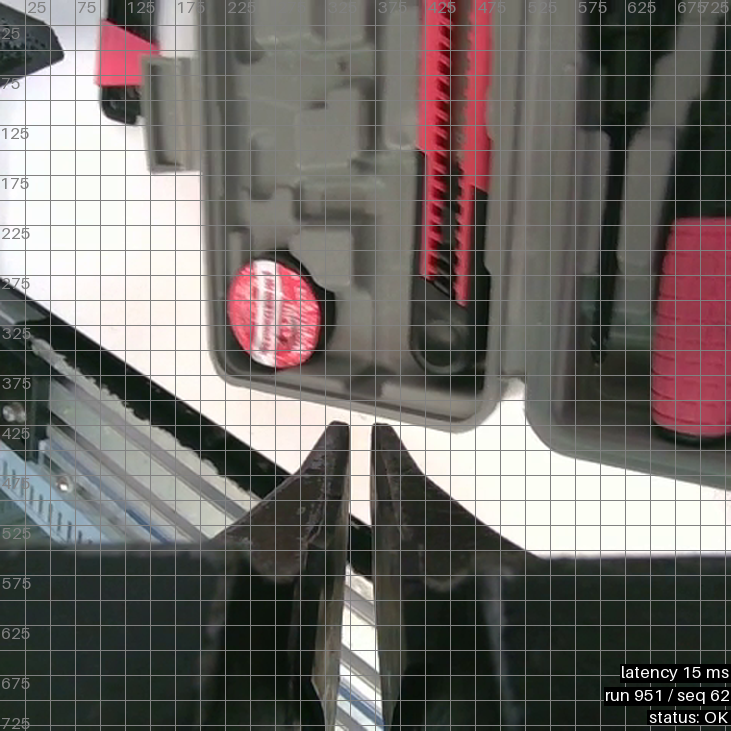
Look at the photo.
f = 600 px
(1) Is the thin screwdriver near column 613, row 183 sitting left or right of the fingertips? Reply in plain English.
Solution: Should be right.
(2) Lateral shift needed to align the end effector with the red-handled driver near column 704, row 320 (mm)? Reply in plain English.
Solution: 85 millimeters right, approximately.
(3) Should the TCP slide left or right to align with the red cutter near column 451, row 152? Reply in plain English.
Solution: right
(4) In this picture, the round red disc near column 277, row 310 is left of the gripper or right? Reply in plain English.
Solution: left
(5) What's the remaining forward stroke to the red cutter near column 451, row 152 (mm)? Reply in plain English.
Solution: Around 83 millimeters forward.
